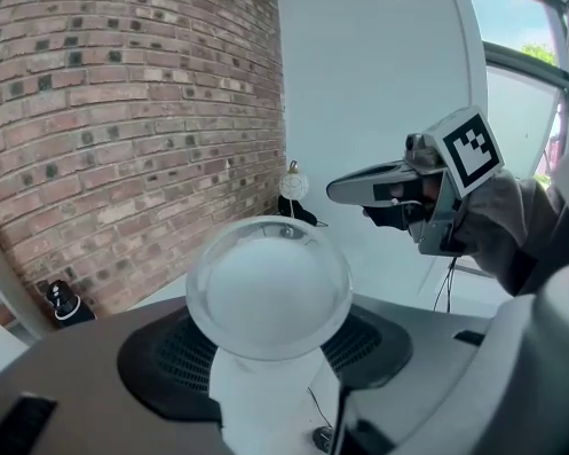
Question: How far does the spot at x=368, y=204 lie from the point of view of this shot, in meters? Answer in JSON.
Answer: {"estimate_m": 0.185}

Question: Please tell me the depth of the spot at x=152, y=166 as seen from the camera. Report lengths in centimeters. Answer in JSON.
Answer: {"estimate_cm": 43.6}

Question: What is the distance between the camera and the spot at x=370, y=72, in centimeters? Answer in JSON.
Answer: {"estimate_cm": 63.8}

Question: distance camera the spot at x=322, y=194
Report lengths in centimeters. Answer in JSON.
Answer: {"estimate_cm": 107.5}

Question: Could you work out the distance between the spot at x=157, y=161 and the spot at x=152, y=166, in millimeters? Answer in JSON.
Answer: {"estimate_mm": 24}

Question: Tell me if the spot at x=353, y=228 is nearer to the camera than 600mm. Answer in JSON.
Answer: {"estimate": false}

